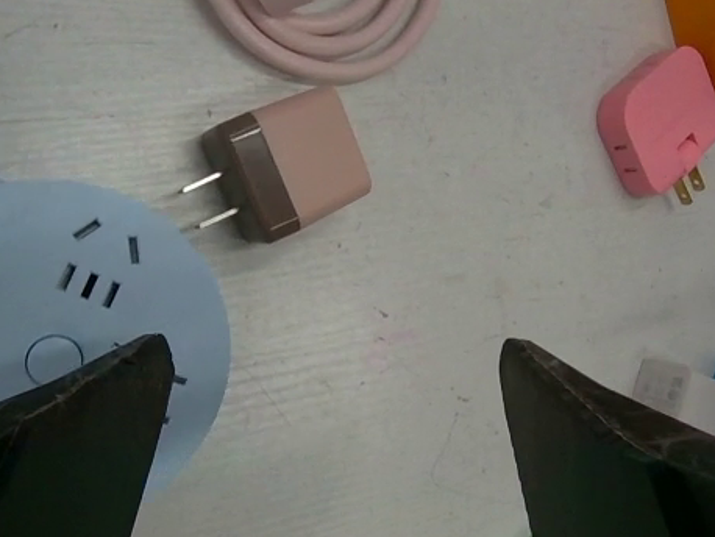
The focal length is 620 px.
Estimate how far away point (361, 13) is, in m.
0.23
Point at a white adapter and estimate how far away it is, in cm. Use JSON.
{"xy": [670, 387], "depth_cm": 30.4}
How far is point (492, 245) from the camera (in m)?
0.27
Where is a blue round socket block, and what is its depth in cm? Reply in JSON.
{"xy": [17, 281], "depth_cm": 16.4}
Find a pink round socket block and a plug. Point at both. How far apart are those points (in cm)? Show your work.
Pink round socket block: pixel (659, 120), depth ~ 29.0 cm
Plug: pixel (289, 164), depth ~ 19.8 cm
Offset in the image plane ~ 17.1 cm
Depth offset = 29.0 - 19.8 = 9.2 cm
Total distance = sqrt(offset in the image plane**2 + depth offset**2) = sqrt(17.1**2 + 9.2**2) = 19.4 cm
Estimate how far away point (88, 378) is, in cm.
11.1
